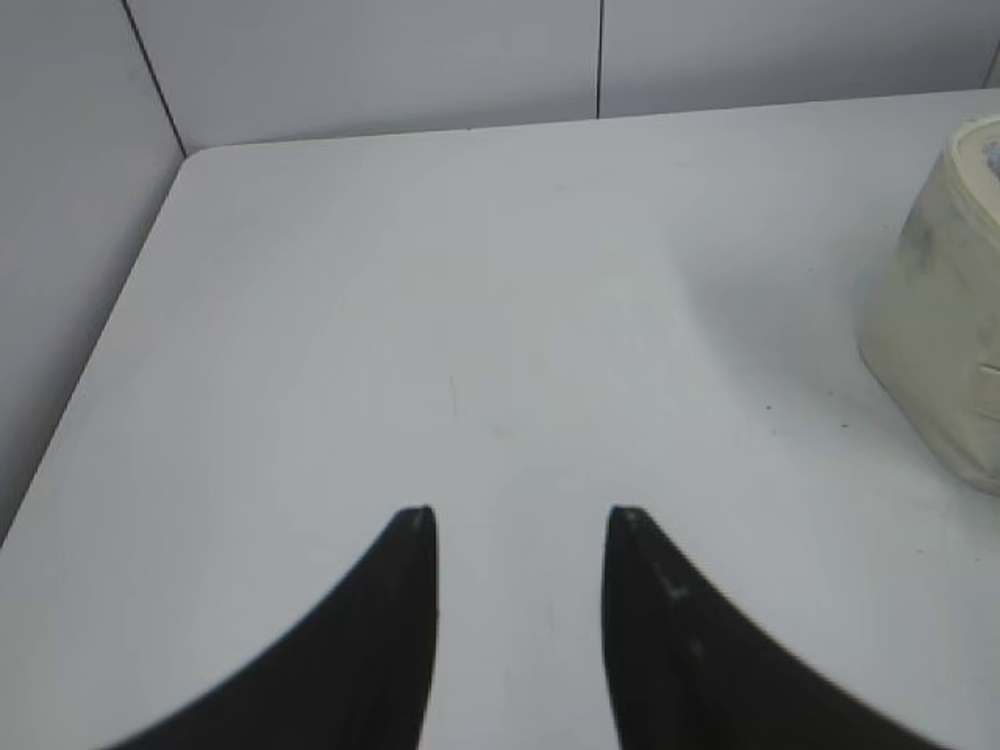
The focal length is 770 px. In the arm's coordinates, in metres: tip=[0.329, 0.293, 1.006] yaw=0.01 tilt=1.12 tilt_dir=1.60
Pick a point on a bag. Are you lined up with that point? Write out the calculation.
Bag: at (946, 328)
Going straight down, the gripper lands: below the picture
Error right in the picture ≈ 0.207 m
Error up in the picture ≈ 0.212 m
Picture right, in the arm's axes = (cos(yaw), sin(yaw)) = (cos(0.01), sin(0.01)) = (1.000, 0.010)
Picture up, in the arm's axes = (-sin(yaw), cos(yaw)) = (-0.010, 1.000)
Move = error right * picture right + error up * picture up = 0.207 * (1.000, 0.010) + 0.212 * (-0.010, 1.000) = (0.205, 0.214) m
Target = tip + move = (0.329, 0.293) + (0.205, 0.214) = (0.534, 0.507) m
Length of the move = sqrt(0.205^2 + 0.214^2) = 0.296 m
Lined up (within 0.02 m)? 0.296 >= 0.02, so no
